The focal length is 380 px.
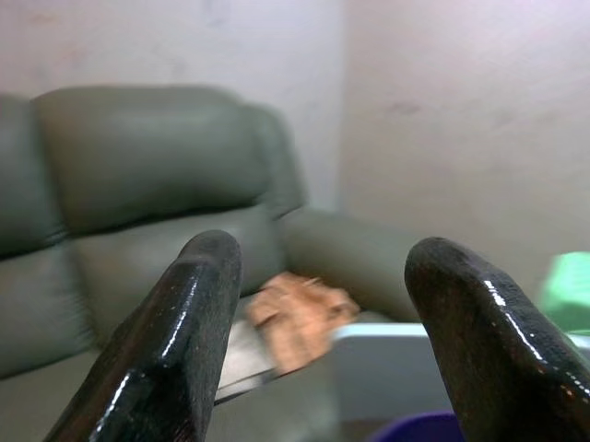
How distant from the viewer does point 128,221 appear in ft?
2.966

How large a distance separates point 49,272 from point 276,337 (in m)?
0.527

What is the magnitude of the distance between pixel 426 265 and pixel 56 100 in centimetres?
100.9

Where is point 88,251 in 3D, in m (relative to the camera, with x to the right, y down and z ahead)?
(-0.487, 0.077, 0.861)

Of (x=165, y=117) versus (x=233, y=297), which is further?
(x=165, y=117)

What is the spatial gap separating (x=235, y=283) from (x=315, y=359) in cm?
74.0

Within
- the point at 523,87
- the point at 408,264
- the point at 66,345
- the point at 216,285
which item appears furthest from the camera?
the point at 523,87

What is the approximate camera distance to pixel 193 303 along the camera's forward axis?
65 millimetres

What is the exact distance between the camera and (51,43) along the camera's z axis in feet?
3.143

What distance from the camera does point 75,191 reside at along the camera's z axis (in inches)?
32.93

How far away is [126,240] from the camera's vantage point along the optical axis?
890 mm

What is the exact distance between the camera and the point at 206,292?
6.9cm

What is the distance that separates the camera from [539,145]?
973 millimetres

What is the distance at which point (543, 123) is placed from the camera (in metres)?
0.956

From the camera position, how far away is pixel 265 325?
844mm

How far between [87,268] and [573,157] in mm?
1193

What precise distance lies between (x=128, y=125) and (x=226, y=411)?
0.658 metres

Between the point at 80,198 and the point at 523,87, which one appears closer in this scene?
the point at 80,198

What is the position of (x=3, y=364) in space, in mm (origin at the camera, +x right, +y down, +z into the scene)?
(-617, 305, 778)

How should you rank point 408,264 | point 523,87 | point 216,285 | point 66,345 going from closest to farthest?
point 216,285 → point 408,264 → point 66,345 → point 523,87

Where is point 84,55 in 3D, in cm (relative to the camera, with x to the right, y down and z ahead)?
(-58.0, -44.3, 100.8)

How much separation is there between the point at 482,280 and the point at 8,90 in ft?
3.947

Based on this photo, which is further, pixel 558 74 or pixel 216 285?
pixel 558 74
